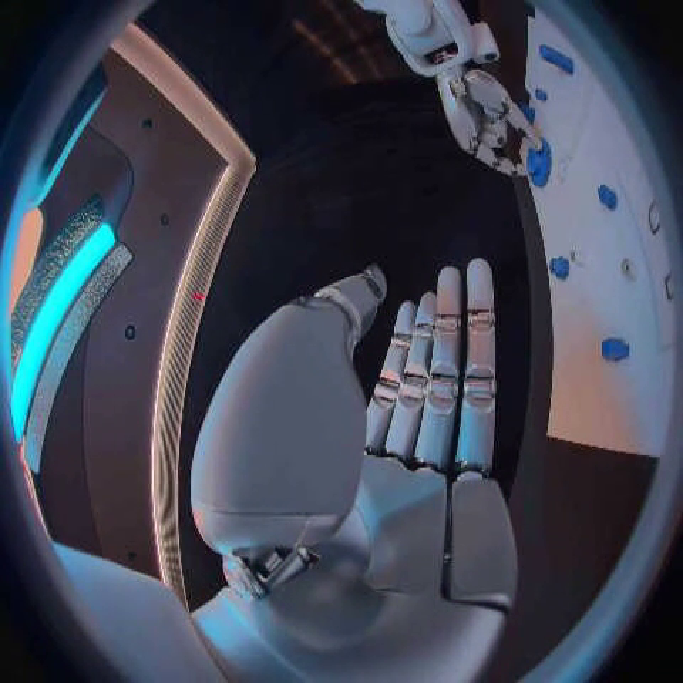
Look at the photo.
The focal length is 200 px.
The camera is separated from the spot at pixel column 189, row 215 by 1058 mm.
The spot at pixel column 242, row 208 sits 1227 mm from the camera.
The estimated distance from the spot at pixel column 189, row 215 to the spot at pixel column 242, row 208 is 420 mm.
